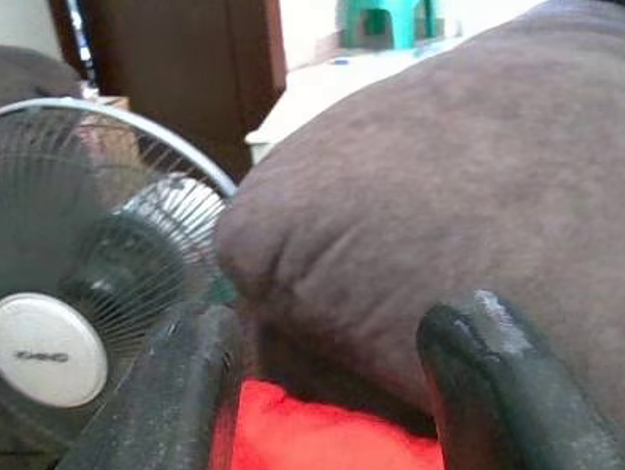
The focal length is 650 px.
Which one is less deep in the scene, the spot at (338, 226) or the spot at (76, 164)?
The spot at (338, 226).
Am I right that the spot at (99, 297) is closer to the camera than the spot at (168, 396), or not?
No.
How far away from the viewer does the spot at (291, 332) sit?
33cm.
